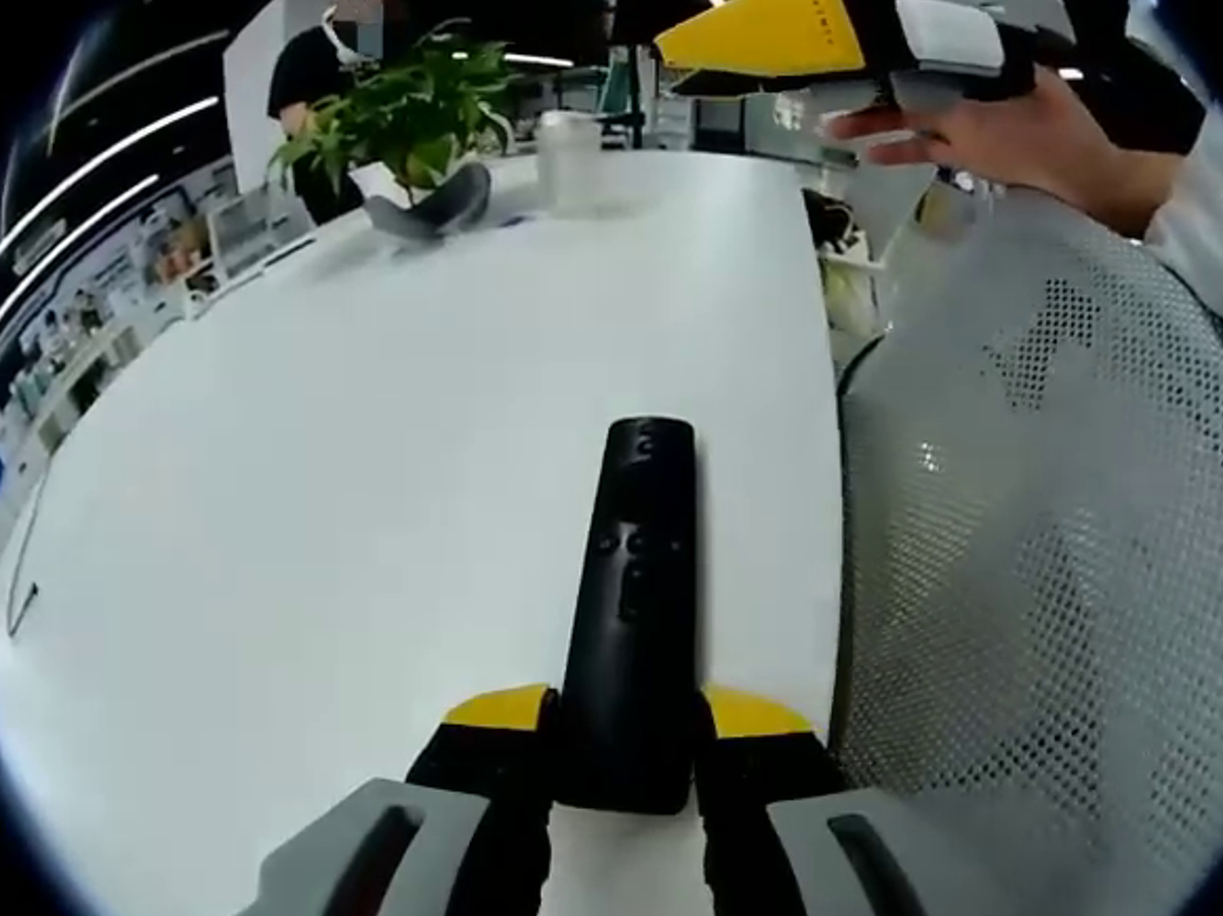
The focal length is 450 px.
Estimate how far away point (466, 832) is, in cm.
4.6
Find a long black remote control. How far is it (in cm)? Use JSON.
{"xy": [630, 691], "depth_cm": 10.6}
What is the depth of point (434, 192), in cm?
48.5
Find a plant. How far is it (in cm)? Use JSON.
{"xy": [413, 112], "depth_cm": 37.8}
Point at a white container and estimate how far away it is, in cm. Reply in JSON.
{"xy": [569, 140], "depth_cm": 41.6}
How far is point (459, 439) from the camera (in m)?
0.21
